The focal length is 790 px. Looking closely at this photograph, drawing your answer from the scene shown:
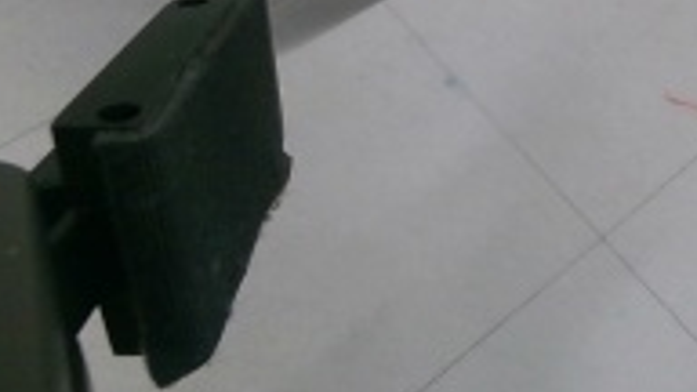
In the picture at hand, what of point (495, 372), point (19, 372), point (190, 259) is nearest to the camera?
point (19, 372)

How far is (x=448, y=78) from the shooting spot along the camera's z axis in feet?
0.600

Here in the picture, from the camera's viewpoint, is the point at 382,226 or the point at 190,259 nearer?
the point at 190,259

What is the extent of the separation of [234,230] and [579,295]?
0.293 ft

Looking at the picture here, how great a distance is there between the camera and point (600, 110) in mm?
178

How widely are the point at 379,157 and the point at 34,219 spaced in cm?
10.5

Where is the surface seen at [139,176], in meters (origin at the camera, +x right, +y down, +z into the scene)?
(-0.019, -0.002, 0.078)

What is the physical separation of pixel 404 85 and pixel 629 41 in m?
0.058

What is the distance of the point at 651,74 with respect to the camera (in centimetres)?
18.1

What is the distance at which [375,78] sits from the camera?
184mm

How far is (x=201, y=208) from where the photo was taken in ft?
0.284

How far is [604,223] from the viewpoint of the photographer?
166 mm

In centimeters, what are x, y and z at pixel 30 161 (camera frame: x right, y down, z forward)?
(-6.4, -0.8, 17.7)

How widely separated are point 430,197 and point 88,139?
0.329 ft

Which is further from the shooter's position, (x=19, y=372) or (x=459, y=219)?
(x=459, y=219)

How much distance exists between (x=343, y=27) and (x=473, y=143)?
0.043 m

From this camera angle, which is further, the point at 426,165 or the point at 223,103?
the point at 426,165

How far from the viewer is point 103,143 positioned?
0.077 meters

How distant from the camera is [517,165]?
0.567 feet

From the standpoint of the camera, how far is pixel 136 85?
8.5cm

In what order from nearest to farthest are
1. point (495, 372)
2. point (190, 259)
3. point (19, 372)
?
point (19, 372)
point (190, 259)
point (495, 372)

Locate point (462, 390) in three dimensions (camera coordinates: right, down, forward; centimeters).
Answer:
(2.2, 3.7, 15.4)

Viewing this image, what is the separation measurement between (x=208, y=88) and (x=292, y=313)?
81 millimetres
